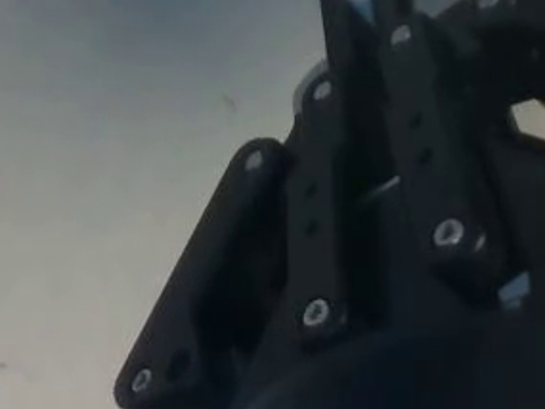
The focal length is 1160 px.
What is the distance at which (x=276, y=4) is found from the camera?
538mm

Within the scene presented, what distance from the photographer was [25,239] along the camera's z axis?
0.53 metres

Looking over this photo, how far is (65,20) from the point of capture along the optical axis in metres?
0.51

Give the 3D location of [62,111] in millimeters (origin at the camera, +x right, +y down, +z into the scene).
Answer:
(-95, -42, 519)

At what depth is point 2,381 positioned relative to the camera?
0.55 meters

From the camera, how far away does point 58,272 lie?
54.4 centimetres

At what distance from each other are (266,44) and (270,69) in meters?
0.01

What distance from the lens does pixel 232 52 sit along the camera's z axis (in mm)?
538

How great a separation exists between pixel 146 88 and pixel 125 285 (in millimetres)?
98

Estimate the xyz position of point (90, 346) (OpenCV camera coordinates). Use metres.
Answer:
(-0.088, 0.069, 0.563)

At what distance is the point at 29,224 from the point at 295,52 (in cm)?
14.8

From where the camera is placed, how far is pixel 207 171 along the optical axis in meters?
0.55

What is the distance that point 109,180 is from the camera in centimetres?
53.8

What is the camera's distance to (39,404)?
0.56 meters

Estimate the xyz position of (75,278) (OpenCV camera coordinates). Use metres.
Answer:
(-0.093, 0.035, 0.548)
